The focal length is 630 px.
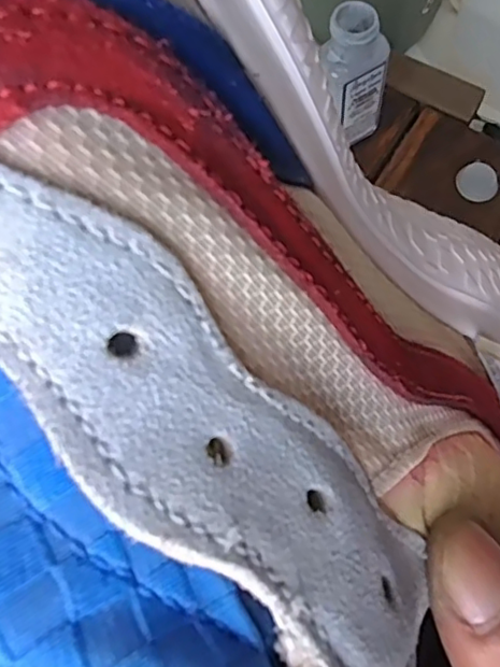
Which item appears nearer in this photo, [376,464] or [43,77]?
[43,77]

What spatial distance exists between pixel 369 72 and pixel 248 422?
31.8cm

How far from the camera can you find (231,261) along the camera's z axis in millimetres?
81

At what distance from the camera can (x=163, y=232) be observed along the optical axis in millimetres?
74

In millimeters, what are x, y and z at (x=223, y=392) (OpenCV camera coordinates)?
(-3, 6, 78)

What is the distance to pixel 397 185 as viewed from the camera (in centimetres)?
39.6

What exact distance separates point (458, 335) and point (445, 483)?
4.6 cm

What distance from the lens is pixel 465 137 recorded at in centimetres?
40.3

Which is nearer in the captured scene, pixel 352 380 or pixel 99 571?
pixel 99 571

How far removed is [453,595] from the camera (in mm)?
103

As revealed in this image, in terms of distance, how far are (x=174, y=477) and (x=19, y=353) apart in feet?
0.067

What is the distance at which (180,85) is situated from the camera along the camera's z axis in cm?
7.7

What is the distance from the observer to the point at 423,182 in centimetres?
39.4

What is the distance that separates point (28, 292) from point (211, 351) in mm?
22

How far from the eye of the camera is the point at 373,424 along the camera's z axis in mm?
103

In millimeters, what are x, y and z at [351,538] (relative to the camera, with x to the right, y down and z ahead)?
(14, 25, 85)

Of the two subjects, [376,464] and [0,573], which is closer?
[0,573]

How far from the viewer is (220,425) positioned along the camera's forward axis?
0.253ft

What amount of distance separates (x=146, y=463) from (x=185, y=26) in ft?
0.179

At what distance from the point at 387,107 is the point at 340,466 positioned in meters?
0.375

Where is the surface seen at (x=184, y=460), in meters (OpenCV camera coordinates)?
(-0.007, 0.013, 0.073)
